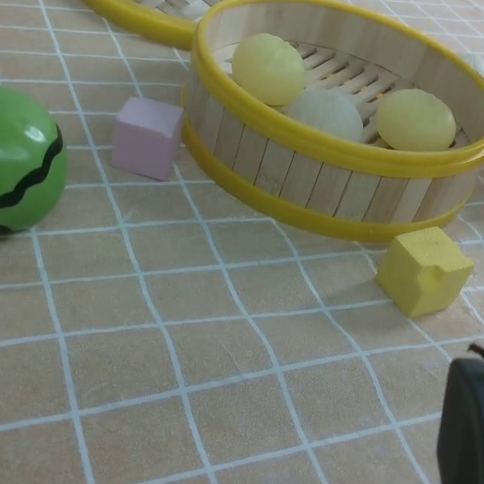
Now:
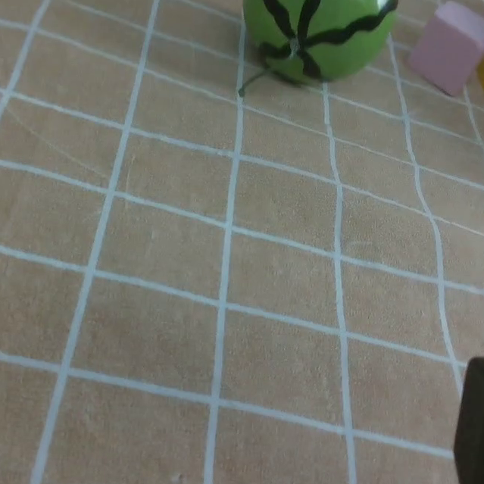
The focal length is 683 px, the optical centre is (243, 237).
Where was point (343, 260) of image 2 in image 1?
[82, 415]
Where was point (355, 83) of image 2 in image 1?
[64, 209]
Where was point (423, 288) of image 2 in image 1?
[168, 406]
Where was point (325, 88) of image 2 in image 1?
[32, 228]
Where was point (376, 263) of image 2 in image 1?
[116, 402]
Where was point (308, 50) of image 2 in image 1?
out of view
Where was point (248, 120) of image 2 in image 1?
out of view
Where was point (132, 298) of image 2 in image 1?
out of view
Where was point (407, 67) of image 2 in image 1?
[115, 168]
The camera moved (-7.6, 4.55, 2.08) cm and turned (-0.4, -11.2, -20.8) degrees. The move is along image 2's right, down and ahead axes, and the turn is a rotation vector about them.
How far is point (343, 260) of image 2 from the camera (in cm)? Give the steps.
In image 1: (82, 415)
Lens distortion: small
With the camera's turn undone = (82, 415) rotated by (0.4, 11.2, 20.8) degrees = (166, 361)
Disparity in x = 166 - 343 = -177 px
Pixels from centre = 166 - 243 = -77 px
Depth = (focal length * move right - pixels from centre * move ahead) / disparity = (683 * (-7.6) - (-77) * 2.08) / (-177) = (-5190.8 - (-160.16)) / (-177) = -5030.64 / (-177) = 28.4 cm
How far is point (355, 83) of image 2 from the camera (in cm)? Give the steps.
In image 1: (64, 209)
Lens distortion: small
With the camera's turn undone = (64, 209) rotated by (0.4, 11.2, 20.8) degrees = (220, 169)
Disparity in x = 220 - 355 = -135 px
Pixels from centre = 220 - 243 = -23 px
Depth = (focal length * move right - pixels from centre * move ahead) / disparity = (683 * (-7.6) - (-23) * 2.08) / (-135) = (-5190.8 - (-47.84)) / (-135) = -5142.96 / (-135) = 38.1 cm
